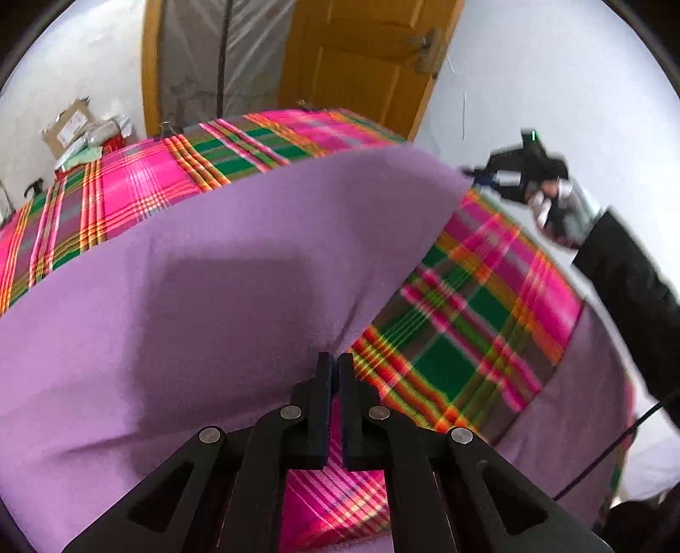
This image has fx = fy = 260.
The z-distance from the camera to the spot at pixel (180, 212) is 19.0 cm.
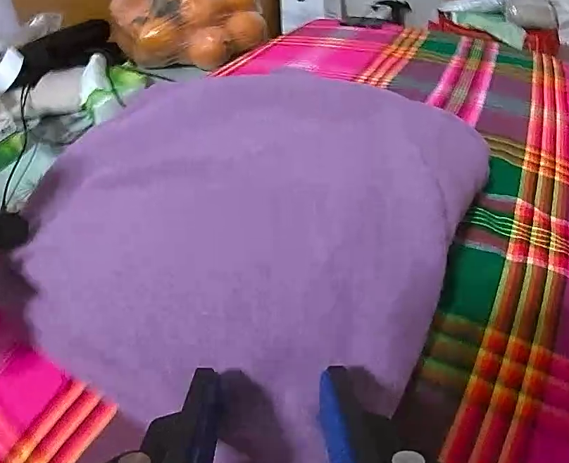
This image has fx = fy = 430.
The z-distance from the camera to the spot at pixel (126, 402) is 15.0 cm.
